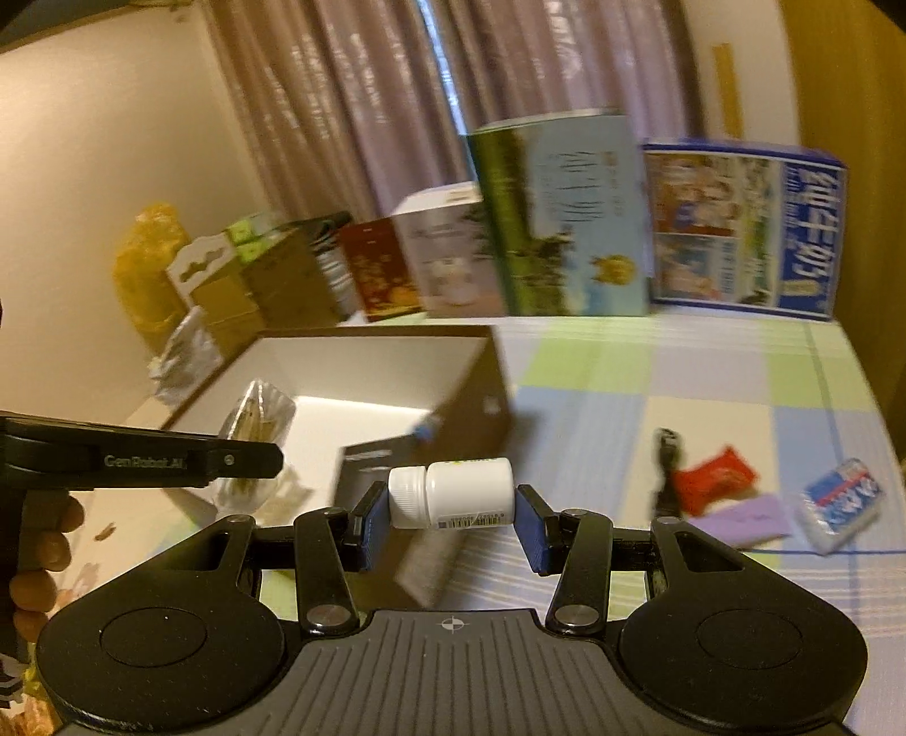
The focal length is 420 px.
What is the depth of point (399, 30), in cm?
104.6
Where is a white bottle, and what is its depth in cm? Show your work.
Pixel: (460, 494)
Edges: (449, 462), (454, 528)
Span in the image = √((454 - 449)² + (528 - 462)²) = 66 px
Actual span ≈ 2.3 cm
Distance from the camera = focal length × actual span / span in the image = 420 × 2.3 / 66 = 14.6 cm
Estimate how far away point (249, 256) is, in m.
1.30
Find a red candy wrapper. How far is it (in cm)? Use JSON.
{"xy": [725, 476], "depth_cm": 29.2}
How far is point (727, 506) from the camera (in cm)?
28.1
